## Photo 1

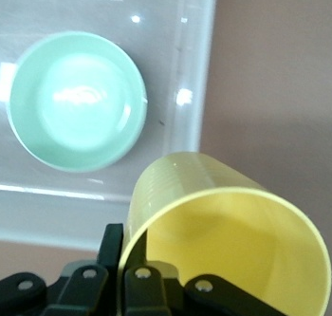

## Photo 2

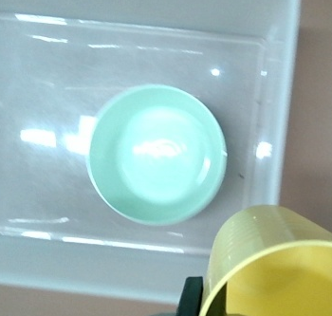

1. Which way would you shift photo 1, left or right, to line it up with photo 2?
right
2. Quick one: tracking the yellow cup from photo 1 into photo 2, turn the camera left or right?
right
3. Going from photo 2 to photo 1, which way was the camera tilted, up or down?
down
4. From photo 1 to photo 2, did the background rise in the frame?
no
